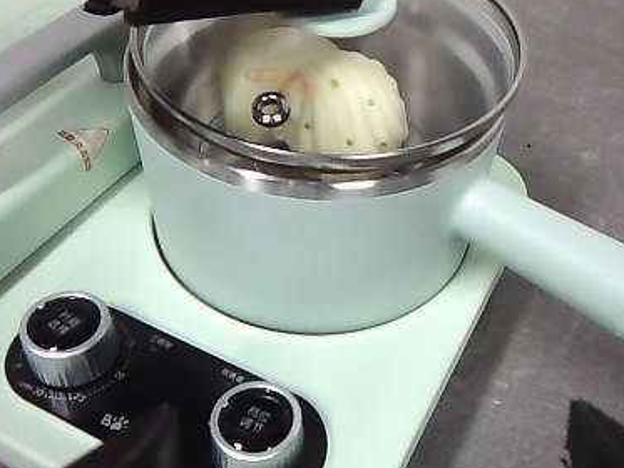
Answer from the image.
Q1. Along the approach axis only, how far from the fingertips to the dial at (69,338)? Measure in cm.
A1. That'd be 14.9 cm.

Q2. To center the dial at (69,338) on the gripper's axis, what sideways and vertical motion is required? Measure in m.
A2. The gripper should go 0.114 m to the left and 0.062 m down.

